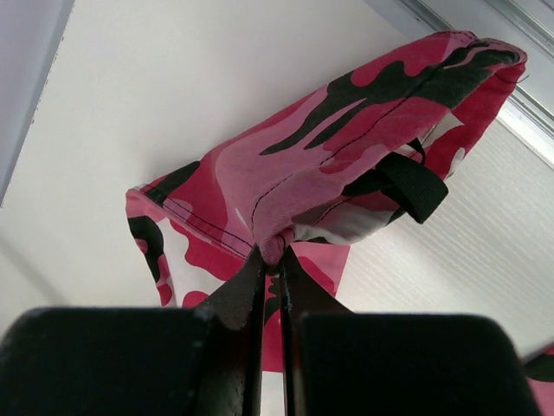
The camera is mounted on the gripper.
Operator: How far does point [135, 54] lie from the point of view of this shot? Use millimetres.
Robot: 283 mm.
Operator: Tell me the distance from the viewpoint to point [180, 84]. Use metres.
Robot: 0.277 m.
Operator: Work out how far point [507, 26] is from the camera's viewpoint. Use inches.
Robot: 8.0 in.
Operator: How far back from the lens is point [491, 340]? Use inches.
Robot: 1.3 in.
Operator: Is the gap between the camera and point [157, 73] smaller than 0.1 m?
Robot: No.
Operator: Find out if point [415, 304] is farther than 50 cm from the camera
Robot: No.
